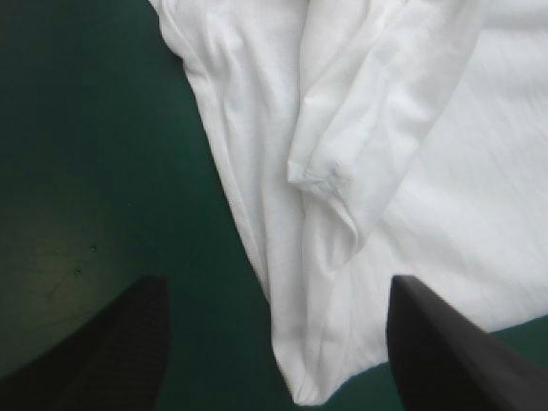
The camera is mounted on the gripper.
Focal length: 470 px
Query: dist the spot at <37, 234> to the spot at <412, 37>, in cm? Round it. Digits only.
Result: 20
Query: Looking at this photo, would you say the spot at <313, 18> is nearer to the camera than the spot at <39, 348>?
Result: Yes
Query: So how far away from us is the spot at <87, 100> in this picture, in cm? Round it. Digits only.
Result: 22
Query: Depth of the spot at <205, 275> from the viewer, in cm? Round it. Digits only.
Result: 23
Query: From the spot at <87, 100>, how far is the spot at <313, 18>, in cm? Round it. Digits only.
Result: 11
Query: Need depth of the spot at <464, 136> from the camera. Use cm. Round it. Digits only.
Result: 23
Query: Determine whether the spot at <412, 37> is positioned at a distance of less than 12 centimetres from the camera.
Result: No
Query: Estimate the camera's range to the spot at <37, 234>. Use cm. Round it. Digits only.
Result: 23
